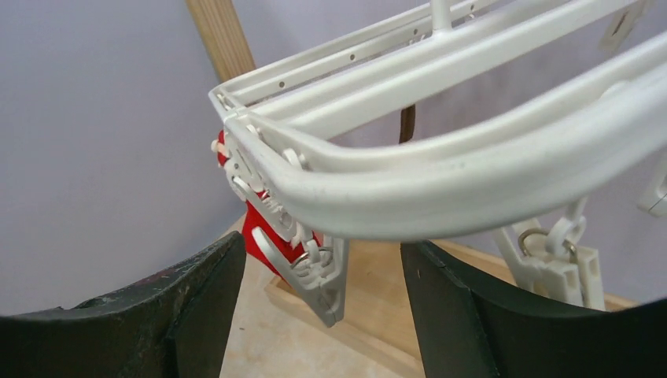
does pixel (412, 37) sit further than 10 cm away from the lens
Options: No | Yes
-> Yes
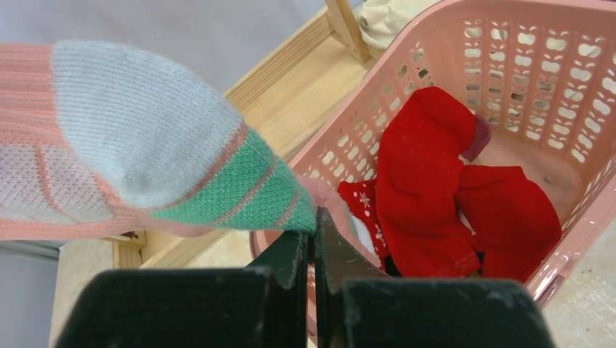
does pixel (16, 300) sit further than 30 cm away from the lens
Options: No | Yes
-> Yes
